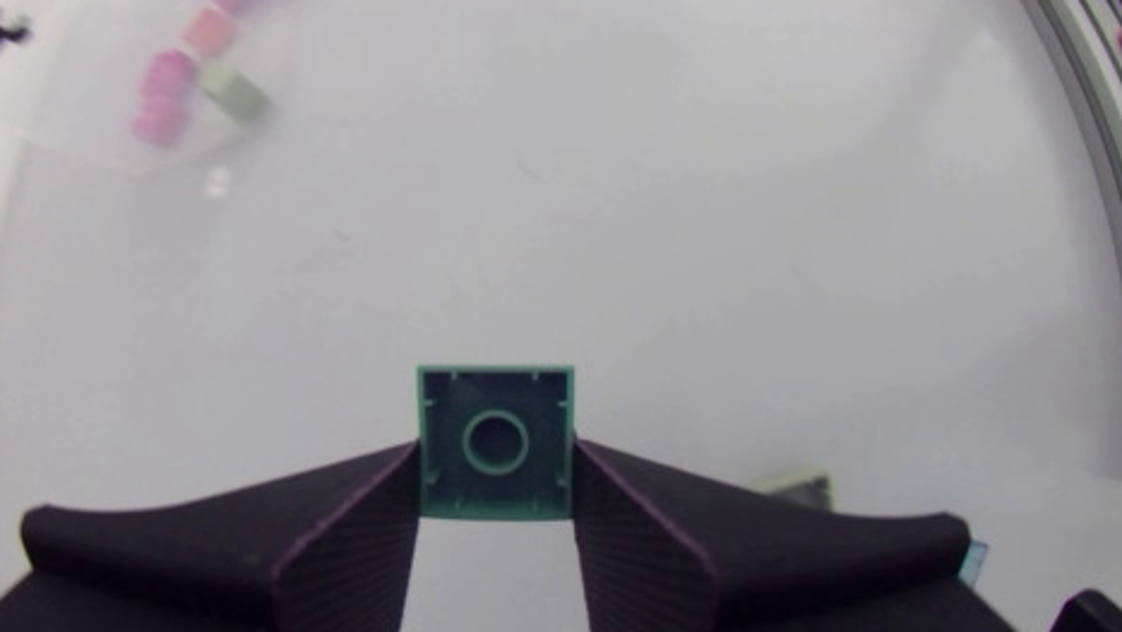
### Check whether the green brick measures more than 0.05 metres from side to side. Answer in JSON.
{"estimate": false}

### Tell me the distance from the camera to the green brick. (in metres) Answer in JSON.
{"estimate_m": 0.107}

